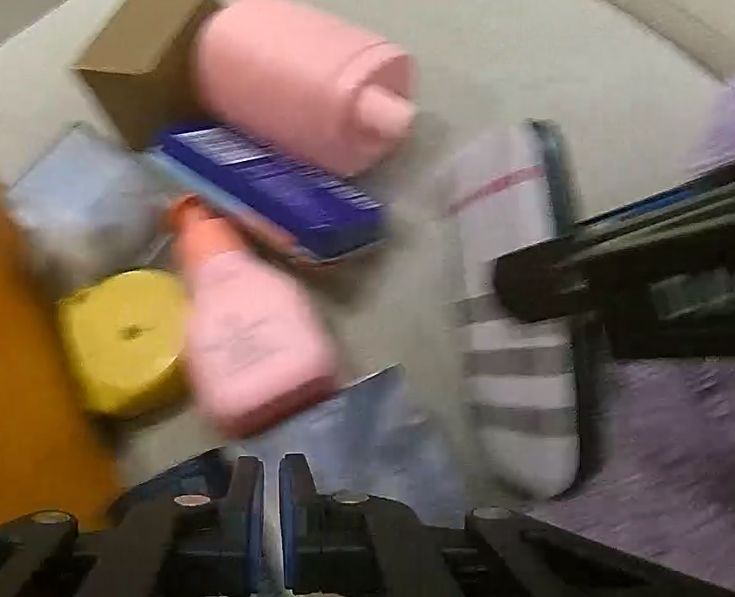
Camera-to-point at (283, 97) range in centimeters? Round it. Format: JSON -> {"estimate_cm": 20}
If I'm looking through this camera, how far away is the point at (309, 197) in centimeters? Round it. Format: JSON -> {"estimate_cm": 19}
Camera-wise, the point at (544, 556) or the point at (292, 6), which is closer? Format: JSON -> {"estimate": "point at (544, 556)"}
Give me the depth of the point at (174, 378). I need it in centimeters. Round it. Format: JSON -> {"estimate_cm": 19}
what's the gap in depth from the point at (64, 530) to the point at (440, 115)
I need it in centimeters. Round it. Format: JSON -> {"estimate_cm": 16}
